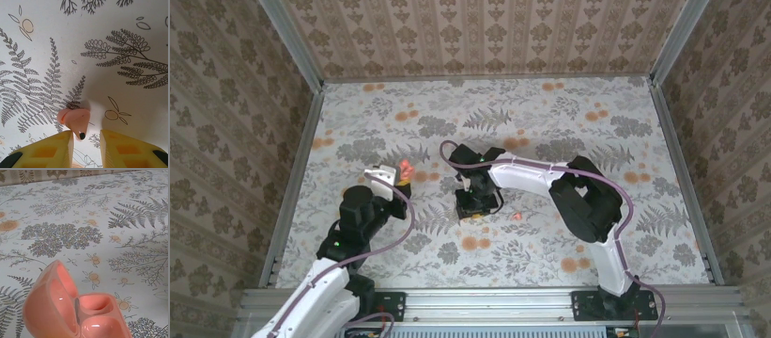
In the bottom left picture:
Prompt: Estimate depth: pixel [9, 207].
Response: 0.456 meters.

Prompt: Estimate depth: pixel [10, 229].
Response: 0.405 meters.

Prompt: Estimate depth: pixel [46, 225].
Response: 0.414 meters.

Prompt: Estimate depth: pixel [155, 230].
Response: 0.409 meters.

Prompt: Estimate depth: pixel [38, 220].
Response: 0.426 meters.

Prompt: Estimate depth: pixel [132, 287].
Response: 0.310 meters.

